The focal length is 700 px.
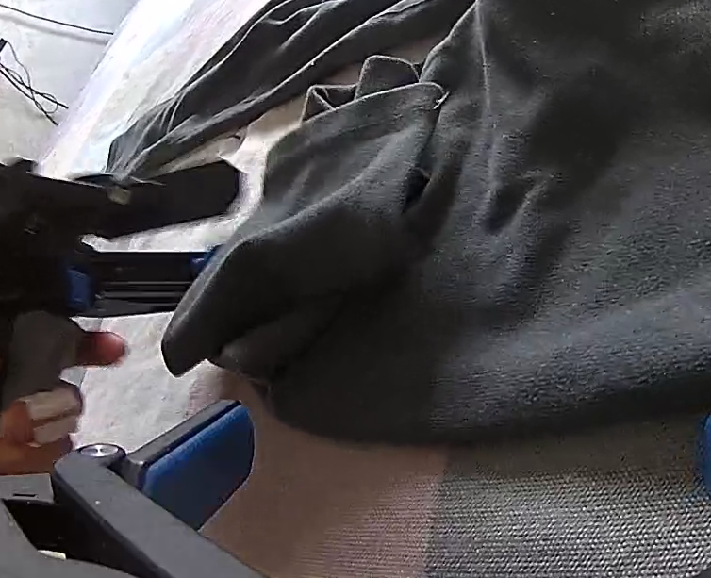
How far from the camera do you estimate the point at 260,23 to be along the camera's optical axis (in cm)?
48.0

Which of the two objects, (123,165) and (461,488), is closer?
(461,488)

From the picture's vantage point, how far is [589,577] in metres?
0.148

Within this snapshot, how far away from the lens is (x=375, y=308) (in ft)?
0.822

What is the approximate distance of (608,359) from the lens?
0.163 metres

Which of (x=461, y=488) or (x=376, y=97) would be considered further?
(x=376, y=97)

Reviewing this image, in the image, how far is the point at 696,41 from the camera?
17.8 centimetres

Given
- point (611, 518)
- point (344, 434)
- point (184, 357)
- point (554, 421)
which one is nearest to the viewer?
point (611, 518)

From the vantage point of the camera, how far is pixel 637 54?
0.195 meters

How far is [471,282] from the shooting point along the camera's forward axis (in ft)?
0.734

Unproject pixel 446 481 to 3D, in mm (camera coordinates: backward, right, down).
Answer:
(-197, 25, 56)

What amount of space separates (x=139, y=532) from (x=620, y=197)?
16.5 cm

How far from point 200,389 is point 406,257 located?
0.137 meters

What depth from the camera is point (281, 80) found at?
18.38 inches

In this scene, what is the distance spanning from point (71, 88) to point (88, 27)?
241mm

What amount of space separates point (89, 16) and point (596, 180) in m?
2.328

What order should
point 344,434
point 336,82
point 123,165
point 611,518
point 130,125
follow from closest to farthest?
1. point 611,518
2. point 344,434
3. point 336,82
4. point 123,165
5. point 130,125

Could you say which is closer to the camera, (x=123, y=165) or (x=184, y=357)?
(x=184, y=357)

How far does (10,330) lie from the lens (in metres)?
0.277

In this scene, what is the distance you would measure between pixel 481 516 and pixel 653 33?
152mm

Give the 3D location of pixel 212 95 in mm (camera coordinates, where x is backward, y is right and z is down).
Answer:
(-529, -115, -148)

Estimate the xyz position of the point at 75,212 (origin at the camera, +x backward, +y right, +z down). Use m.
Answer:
(-0.240, -0.102, -0.026)

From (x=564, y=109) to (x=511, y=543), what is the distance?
0.133m
